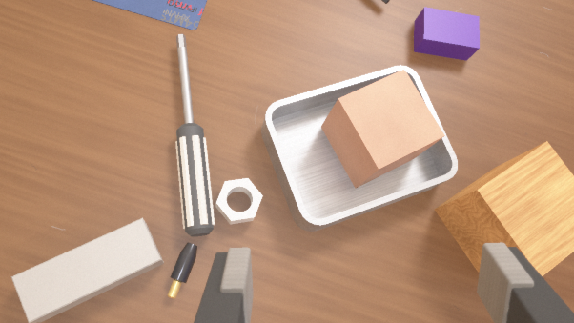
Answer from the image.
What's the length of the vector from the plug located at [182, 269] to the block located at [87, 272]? 0.054 m.
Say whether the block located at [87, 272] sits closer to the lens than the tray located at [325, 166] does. Yep.
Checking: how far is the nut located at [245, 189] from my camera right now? 0.327 m.
